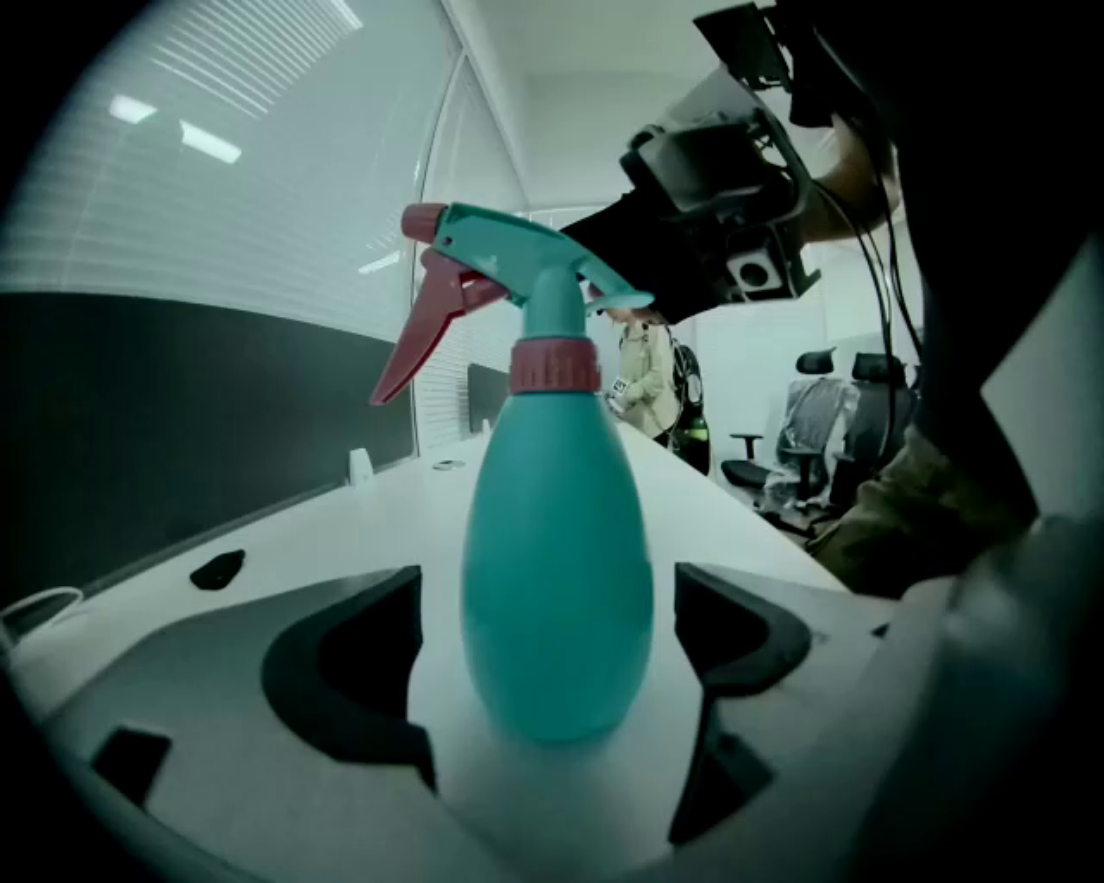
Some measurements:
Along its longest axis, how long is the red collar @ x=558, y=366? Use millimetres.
31 mm
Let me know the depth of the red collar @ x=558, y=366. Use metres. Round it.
0.09 m
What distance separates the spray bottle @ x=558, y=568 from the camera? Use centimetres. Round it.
7 cm
